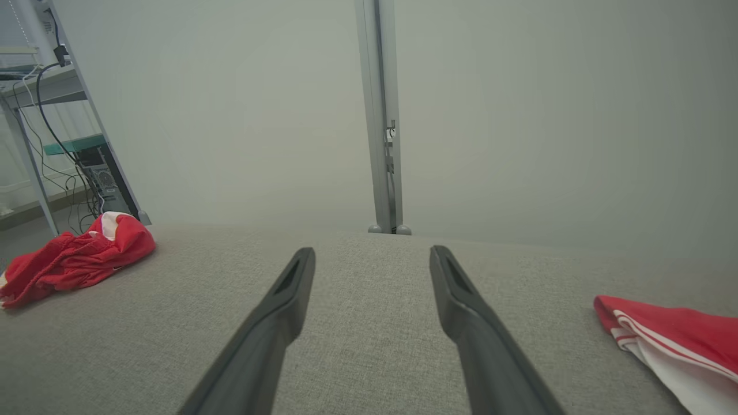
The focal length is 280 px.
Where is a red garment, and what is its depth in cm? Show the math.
Position in the image: (78, 260)
Opposite edges: (60, 236), (85, 287)
Size in the image = √((85 - 60)² + (287 - 236)²) = 57 px
True size ≈ 7.3 cm
Distance from the camera = focal length · true size / size in the image = 280 · 7.3 / 57 = 35.9 cm
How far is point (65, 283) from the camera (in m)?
0.34
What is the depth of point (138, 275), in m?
0.37
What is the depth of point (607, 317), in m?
0.23
